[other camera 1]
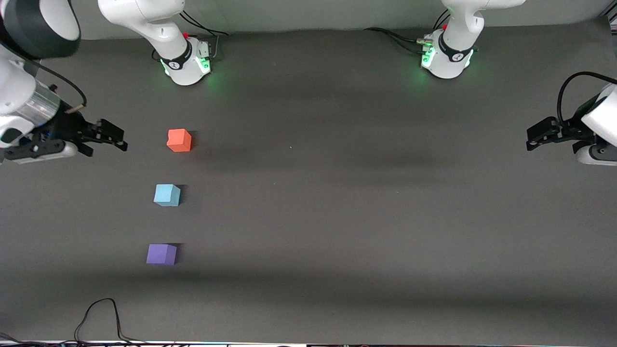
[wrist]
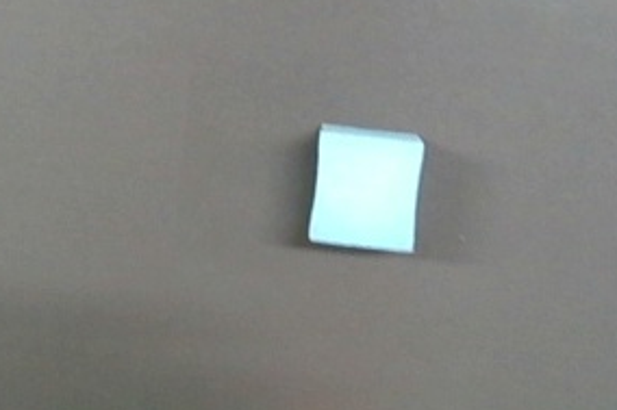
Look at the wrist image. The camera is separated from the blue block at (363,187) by 49 cm.
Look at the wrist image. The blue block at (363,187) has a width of 6 cm.
